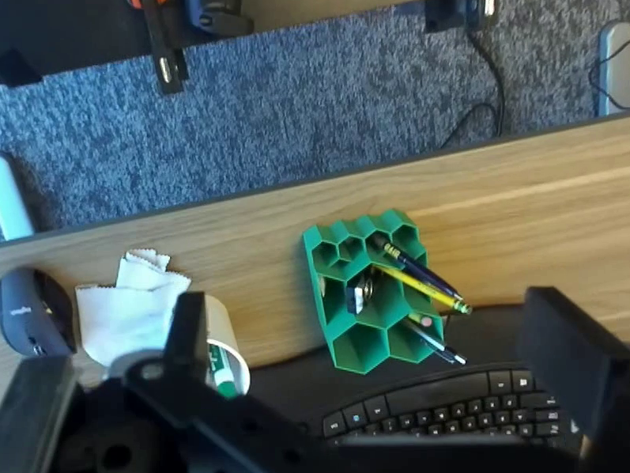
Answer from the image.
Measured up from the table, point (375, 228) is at 1.7 in.
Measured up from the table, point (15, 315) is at 1.4 in.
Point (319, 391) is 0.9 in above the table.
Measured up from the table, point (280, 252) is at 0.0 in.
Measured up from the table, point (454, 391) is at 1.4 in.
